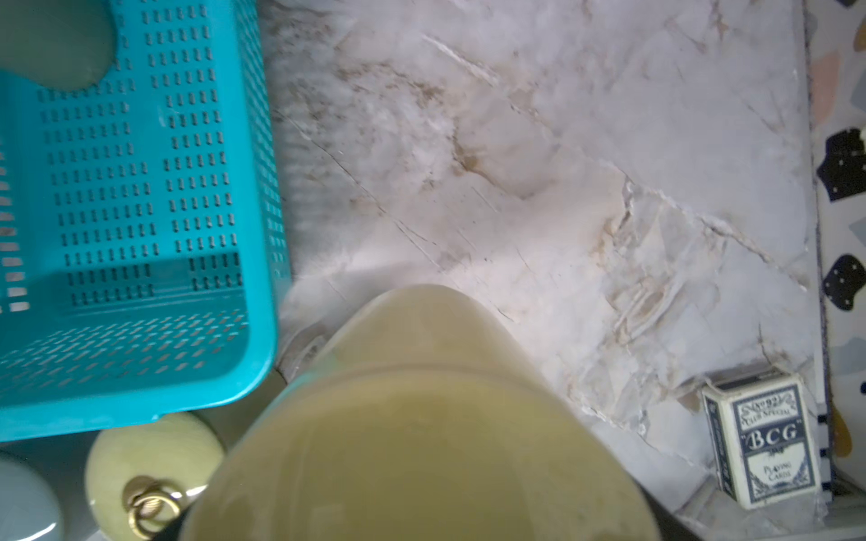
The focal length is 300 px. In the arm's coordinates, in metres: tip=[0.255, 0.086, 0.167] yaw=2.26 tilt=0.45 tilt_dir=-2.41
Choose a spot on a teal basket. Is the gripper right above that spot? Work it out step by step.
Teal basket: pixel (145, 258)
Spot straight below the gripper: (432, 331)
Gap right in the picture ≈ -0.228 m
Gap up in the picture ≈ 0.055 m
Picture right, in the arm's axes = (cos(yaw), sin(yaw)) = (cos(2.26), sin(2.26)) = (-0.636, 0.772)
Picture up, in the arm's axes = (-sin(yaw), cos(yaw)) = (-0.772, -0.636)
Move = gap right · picture right + gap up · picture up = -0.228 · (-0.636, 0.772) + 0.055 · (-0.772, -0.636) = (0.103, -0.211) m
New position = tip + move = (0.255, 0.086) + (0.103, -0.211) = (0.358, -0.125) m
Length of the move = √(0.103² + (-0.211)²) = 0.235 m
Lined up (within 0.02 m)? 0.235 ≥ 0.02, so no
